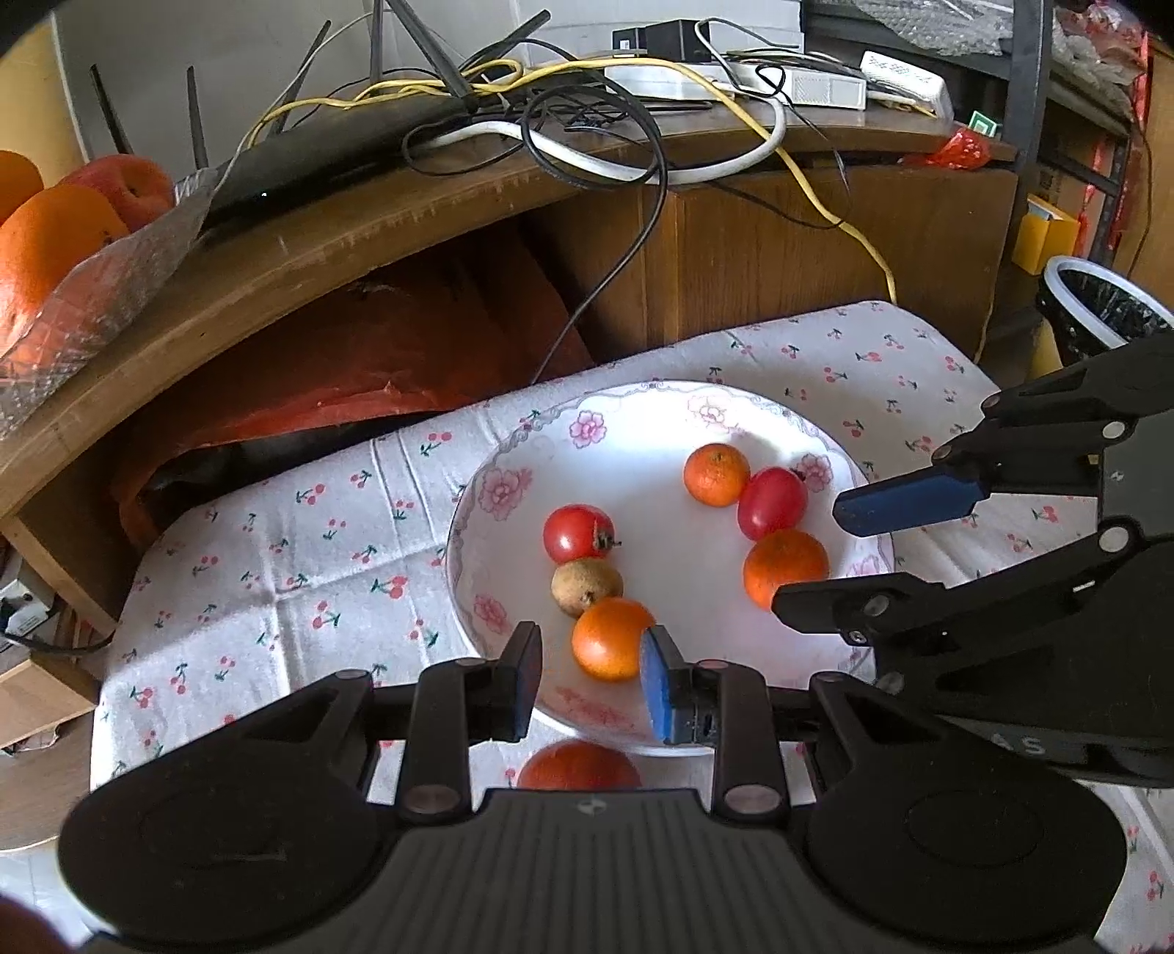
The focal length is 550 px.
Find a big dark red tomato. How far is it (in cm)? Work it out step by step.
Location: (577, 531)
Opposite edges: (543, 538), (613, 526)
Span in the image = sqrt((613 - 543)^2 + (538 - 526)^2) = 71 px
True span ≈ 3.0 cm
Distance = focal length * true span / span in the image = 550 * 3.0 / 71 = 23.2 cm
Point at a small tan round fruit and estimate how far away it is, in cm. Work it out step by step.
Location: (585, 581)
Opposite edges: (555, 598), (614, 568)
Span in the image = sqrt((614 - 555)^2 + (598 - 568)^2) = 66 px
True span ≈ 2.6 cm
Distance = focal length * true span / span in the image = 550 * 2.6 / 66 = 21.7 cm
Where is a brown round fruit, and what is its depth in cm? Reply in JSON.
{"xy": [564, 766], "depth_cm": 15.5}
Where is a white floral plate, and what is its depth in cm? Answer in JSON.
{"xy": [613, 448], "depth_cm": 27.4}
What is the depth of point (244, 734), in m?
0.07
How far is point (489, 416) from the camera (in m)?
0.30
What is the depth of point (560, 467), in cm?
26.8
